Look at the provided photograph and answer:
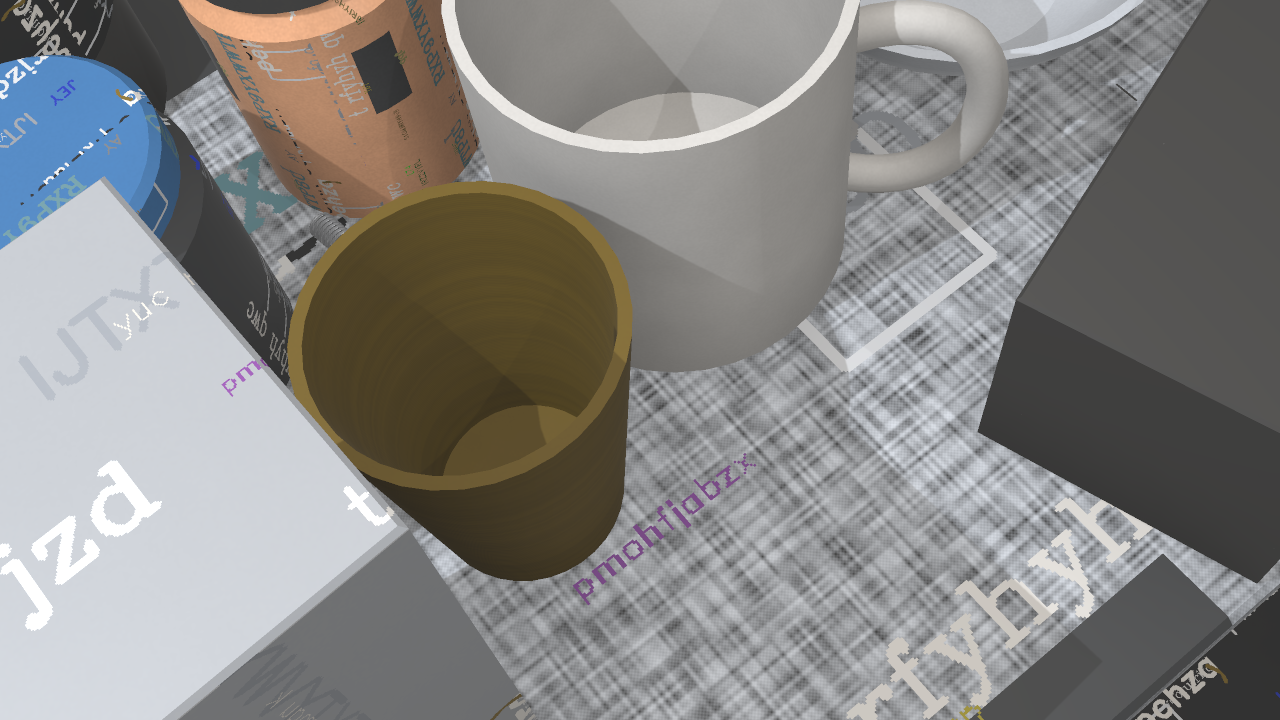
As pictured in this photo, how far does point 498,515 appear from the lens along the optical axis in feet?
0.979

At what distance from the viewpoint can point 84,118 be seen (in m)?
0.316

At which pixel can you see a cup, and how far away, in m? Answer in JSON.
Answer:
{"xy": [476, 370], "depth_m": 0.361}

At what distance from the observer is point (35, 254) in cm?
19.0

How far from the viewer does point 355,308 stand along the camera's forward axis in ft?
1.035

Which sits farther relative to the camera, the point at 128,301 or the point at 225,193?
the point at 225,193

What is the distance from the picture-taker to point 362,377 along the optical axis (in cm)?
32.4

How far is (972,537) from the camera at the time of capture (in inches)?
13.99

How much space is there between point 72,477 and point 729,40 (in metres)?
0.259

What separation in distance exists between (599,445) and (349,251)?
67 mm

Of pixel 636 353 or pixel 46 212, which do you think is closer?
pixel 46 212

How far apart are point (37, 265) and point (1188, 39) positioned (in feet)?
0.840

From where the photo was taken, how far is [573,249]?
30.9 cm

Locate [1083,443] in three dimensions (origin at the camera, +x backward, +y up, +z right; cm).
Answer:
(-33.8, -2.0, 10.4)

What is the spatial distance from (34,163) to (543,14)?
12.9 centimetres

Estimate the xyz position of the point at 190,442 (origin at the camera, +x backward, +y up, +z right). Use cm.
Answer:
(-17.6, -1.0, -5.5)

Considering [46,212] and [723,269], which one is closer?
[46,212]

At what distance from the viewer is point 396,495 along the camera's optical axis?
292 mm
